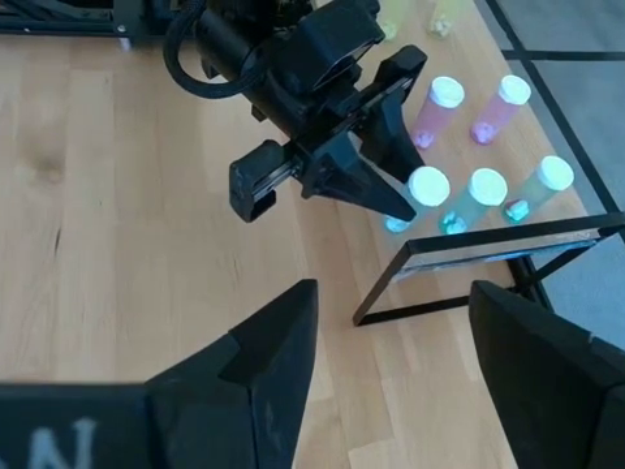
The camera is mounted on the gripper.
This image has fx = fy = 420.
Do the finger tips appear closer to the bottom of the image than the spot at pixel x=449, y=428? No.
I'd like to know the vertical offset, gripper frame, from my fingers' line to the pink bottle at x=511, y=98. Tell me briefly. Just 0.036 metres up.
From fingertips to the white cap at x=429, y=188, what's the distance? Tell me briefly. About 0.180 metres straight-line.
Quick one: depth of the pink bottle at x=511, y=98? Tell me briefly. Close to 0.345 metres.
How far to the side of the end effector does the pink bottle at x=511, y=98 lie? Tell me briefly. Something like 0.120 metres to the right.
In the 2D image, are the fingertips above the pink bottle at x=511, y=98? No.
